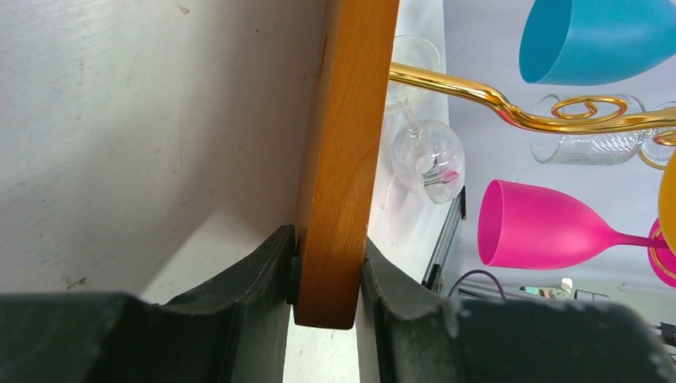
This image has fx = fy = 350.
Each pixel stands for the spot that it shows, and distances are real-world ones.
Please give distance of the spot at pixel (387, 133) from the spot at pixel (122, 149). 24.3 centimetres or so.
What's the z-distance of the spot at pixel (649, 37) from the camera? I'd say 23.9 centimetres.
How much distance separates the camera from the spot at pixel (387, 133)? Its depth is about 32.6 centimetres.
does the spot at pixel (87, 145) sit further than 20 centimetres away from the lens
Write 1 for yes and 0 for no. 0
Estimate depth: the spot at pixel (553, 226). The spot at pixel (553, 226) sits about 26.7 centimetres away.
